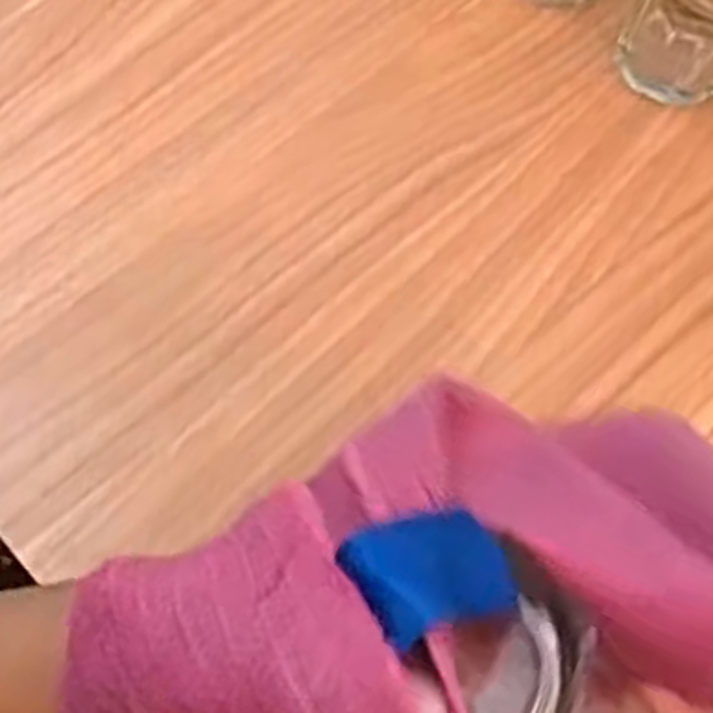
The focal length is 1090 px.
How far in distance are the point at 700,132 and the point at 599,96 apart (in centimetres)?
5.7

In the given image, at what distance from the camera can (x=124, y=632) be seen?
0.820 ft

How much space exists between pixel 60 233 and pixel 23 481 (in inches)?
5.07

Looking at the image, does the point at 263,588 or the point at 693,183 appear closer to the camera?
the point at 263,588

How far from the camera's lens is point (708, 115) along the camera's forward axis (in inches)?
24.36

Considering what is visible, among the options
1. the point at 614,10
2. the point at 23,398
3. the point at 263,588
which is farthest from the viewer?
the point at 614,10

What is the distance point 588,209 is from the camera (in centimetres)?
58.8

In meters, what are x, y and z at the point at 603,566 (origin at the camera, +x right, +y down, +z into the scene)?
(0.054, 0.046, 0.252)

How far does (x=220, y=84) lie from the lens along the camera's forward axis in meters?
0.58

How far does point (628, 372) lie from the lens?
0.56m

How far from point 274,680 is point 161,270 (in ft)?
1.13

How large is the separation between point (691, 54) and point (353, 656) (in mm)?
475

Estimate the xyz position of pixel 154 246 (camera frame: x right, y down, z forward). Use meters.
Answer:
(-0.102, -0.055, 0.542)

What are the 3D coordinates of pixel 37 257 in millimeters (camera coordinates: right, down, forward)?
(-160, -50, 533)

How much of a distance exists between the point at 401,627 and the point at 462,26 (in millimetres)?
461

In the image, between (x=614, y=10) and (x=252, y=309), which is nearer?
(x=252, y=309)

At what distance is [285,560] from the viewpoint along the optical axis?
0.791 ft

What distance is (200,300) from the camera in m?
0.54

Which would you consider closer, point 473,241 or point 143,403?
point 143,403

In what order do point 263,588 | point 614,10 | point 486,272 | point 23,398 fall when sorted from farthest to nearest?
point 614,10, point 486,272, point 23,398, point 263,588

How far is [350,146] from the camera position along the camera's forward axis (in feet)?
1.90

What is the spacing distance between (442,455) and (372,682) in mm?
63

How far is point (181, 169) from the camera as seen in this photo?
55.9 centimetres
